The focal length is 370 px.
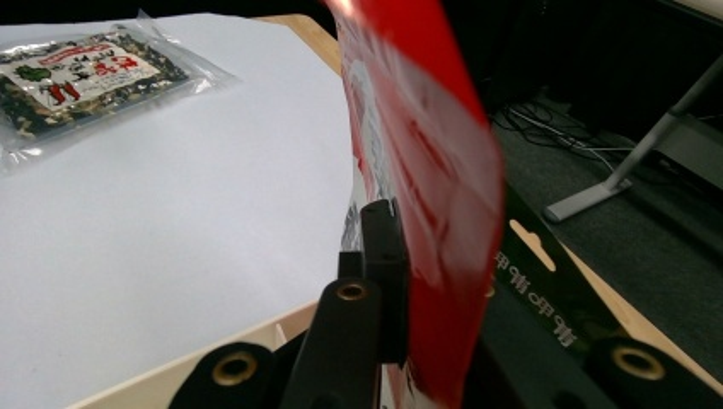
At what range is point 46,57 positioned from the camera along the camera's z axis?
413 mm

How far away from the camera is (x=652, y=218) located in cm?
144.4

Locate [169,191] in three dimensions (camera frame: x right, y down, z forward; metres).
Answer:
(-0.172, -0.013, 0.332)

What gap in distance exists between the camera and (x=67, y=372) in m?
0.226

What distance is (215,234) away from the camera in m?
0.310

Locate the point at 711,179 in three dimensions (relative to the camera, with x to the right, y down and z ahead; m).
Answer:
(1.195, -0.089, 1.250)

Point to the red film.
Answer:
[427,171]

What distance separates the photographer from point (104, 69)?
418 millimetres

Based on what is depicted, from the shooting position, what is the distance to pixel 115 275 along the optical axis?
27.3 cm

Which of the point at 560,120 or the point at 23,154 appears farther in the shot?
the point at 560,120

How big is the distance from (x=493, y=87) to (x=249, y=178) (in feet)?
4.807

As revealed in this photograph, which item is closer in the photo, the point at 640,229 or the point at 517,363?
the point at 517,363

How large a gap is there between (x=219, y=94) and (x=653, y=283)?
1448mm

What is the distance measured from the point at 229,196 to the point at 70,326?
0.149 m

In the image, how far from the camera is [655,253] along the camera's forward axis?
1.324m

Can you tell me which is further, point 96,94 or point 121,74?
point 121,74

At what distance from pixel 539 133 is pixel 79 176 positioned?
1.825m

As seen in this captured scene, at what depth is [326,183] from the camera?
1.216ft
